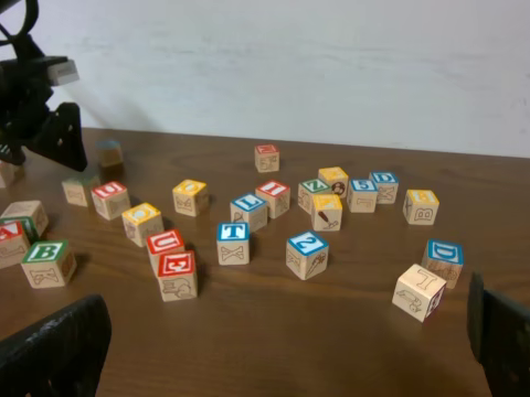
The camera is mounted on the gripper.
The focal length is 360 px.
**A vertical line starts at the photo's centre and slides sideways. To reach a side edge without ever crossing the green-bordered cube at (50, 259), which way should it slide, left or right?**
right

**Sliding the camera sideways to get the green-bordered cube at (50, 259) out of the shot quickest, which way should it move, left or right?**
right

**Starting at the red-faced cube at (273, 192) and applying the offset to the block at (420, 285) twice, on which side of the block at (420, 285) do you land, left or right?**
right

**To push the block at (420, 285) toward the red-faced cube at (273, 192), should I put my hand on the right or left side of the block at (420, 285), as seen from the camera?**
right

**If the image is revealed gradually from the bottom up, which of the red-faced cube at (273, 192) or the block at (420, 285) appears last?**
the red-faced cube

